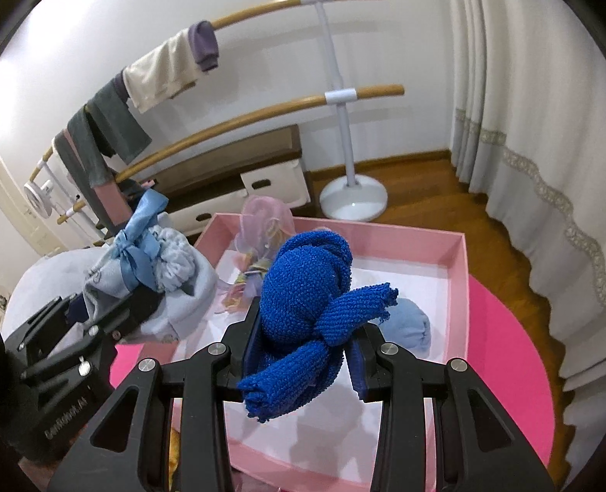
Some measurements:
viewer distance to the sheer pink pouch at x=265, y=224: 229 mm.
front-most of the knotted royal-blue towel at x=307, y=300, the pink tray at x=458, y=288: The knotted royal-blue towel.
Euclidean distance the surface at x=189, y=344 to the knotted royal-blue towel at x=307, y=300: 216 mm.
closer one (the surface at x=449, y=342, the surface at x=405, y=218): The surface at x=449, y=342.
the surface at x=430, y=144 depth: 1396 mm.
the surface at x=463, y=286 range from camera: 165 mm.
the surface at x=276, y=341 depth: 86 mm.
